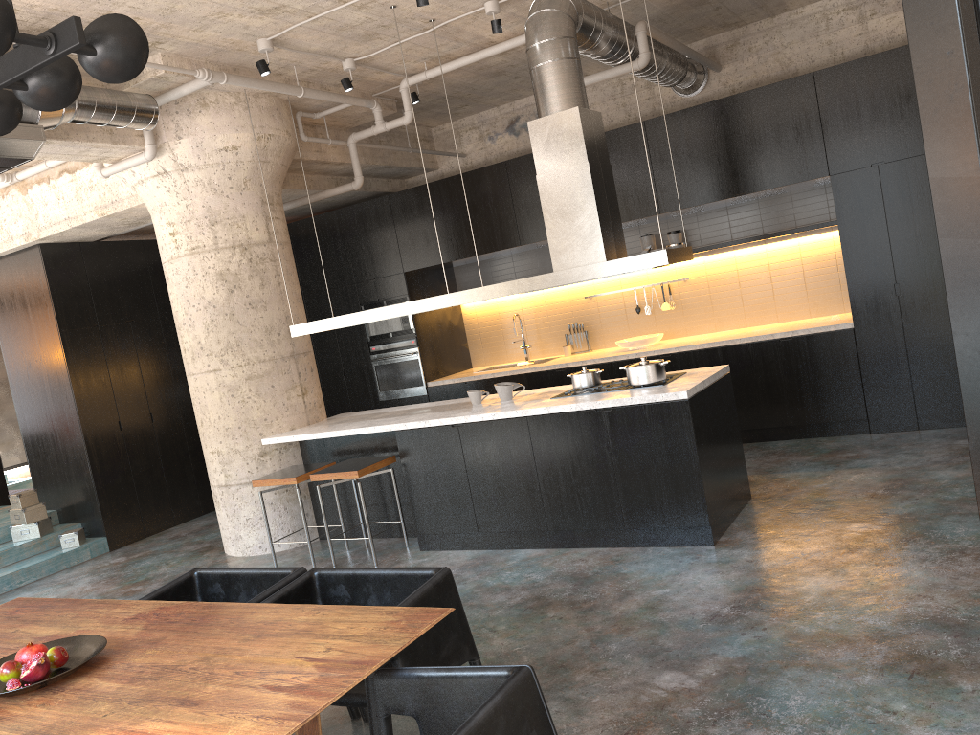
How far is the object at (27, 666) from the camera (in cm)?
275.5
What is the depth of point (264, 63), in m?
5.94
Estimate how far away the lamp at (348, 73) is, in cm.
679.4
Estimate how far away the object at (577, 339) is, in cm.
925.9
